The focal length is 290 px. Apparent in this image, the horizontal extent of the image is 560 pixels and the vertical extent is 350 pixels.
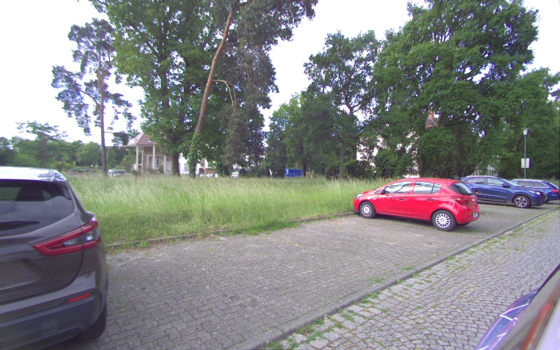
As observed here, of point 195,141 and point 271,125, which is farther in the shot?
point 271,125

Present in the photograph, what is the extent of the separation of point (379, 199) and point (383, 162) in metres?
50.8

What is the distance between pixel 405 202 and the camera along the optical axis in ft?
30.4

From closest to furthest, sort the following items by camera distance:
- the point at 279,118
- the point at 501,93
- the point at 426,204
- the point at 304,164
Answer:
1. the point at 426,204
2. the point at 501,93
3. the point at 279,118
4. the point at 304,164

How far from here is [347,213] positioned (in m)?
10.7

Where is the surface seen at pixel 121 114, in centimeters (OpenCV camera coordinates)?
(-2149, -766, 4021)

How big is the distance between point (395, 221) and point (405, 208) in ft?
1.72

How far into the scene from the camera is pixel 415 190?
30.2 ft

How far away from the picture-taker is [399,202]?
9.40m

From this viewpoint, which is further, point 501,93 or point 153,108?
point 501,93

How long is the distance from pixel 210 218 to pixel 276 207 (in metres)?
2.42

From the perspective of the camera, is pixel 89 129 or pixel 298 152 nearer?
pixel 89 129

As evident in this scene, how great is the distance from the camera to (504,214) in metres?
11.6

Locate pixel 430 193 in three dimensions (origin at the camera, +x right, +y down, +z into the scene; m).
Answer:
(4.67, 0.63, 8.76)

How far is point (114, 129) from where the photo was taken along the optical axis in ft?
134

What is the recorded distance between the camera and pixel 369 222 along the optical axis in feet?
29.5

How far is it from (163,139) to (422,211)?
84.8 ft

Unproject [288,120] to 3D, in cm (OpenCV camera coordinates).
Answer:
(246, -989, 5785)

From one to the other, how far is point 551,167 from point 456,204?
80999 millimetres

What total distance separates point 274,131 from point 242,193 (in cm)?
4743

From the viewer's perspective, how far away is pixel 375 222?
913cm

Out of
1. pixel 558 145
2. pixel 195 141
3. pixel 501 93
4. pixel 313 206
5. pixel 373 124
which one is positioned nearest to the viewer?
pixel 313 206

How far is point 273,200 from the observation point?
32.8 feet
